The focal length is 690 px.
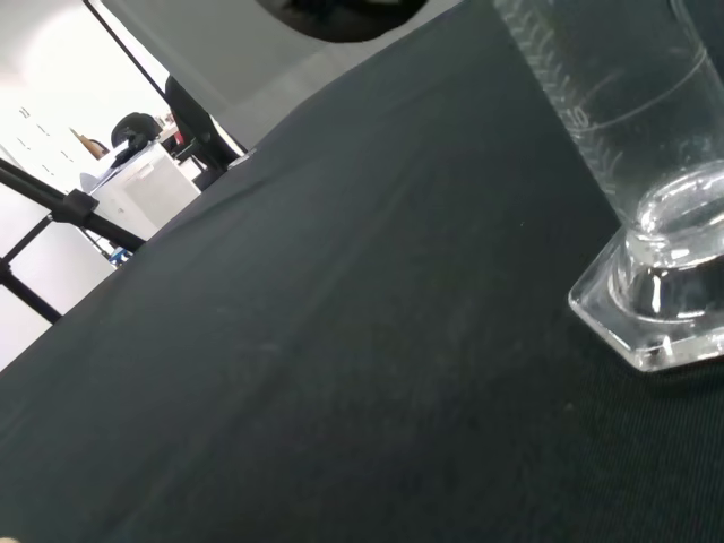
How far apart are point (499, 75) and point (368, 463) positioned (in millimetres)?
282

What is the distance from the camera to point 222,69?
2.02 m

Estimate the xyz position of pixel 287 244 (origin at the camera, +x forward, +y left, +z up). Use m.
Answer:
(0.379, 0.042, 0.015)

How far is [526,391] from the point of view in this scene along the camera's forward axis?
0.15 m

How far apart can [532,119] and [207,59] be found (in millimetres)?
1880

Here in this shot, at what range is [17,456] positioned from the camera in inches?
14.71

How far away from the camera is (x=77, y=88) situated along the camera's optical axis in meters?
6.61

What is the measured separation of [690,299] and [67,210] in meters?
0.74

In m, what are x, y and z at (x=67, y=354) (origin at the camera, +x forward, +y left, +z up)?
(0.519, 0.222, -0.061)

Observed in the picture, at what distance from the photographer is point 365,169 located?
0.41m

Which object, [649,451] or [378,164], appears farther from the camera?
[378,164]

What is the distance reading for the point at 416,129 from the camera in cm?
40.8

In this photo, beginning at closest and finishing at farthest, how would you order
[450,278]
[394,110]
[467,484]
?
1. [467,484]
2. [450,278]
3. [394,110]

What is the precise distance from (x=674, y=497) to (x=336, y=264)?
0.20m

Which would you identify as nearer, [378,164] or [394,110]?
[378,164]

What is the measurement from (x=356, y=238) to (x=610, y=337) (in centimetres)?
17.6

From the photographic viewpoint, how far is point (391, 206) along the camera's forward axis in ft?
1.04

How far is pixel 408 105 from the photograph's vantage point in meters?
0.48

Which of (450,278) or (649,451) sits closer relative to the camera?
(649,451)

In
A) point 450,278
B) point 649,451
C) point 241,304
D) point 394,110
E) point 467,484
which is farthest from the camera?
point 394,110

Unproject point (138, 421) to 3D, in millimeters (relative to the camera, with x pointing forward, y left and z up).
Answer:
(296, 96, -63)

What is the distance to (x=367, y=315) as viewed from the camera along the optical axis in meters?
0.24

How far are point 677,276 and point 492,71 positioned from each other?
290 mm
